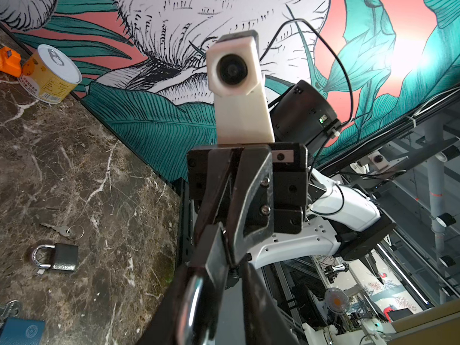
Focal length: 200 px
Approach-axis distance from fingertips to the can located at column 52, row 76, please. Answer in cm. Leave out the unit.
31.2
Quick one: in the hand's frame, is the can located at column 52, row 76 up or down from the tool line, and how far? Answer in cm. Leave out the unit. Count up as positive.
5.0
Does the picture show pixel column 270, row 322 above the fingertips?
no
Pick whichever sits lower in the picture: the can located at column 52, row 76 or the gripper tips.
the gripper tips
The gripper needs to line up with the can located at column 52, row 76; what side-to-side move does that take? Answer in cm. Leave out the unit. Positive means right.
-27.4
